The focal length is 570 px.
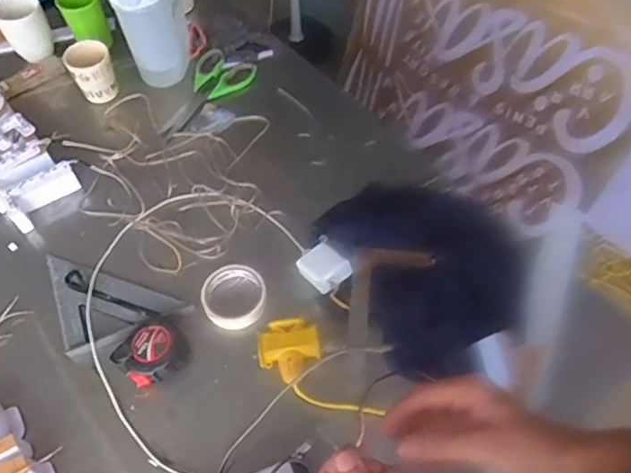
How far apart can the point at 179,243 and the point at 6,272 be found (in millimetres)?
254

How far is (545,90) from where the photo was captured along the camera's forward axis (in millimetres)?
1504

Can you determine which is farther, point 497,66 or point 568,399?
point 497,66

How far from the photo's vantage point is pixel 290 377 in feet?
2.379

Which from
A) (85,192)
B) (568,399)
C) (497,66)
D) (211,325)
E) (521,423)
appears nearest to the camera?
(521,423)

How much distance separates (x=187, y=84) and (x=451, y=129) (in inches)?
33.83

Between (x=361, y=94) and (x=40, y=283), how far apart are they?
1.520 m

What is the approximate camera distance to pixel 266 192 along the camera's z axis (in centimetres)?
93.6

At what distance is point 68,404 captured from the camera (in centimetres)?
74.6

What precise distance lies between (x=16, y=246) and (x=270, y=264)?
39.1 centimetres

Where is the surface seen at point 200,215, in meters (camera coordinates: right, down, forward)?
(-0.179, -0.032, 0.895)

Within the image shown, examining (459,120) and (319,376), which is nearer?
(319,376)

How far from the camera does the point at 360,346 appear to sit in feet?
2.473

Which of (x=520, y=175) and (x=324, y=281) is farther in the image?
(x=520, y=175)

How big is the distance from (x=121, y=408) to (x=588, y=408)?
1.986 ft

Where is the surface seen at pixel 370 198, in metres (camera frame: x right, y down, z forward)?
(0.083, -0.057, 0.865)

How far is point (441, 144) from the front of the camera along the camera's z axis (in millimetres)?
1694

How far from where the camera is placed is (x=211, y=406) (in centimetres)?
74.4

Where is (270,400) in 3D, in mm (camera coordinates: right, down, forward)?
(-59, 217, 745)

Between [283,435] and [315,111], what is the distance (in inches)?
22.52

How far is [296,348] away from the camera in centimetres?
74.7

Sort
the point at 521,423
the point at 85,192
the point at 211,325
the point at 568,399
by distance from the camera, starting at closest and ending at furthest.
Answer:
the point at 521,423 < the point at 568,399 < the point at 211,325 < the point at 85,192

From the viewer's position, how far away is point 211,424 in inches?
28.72
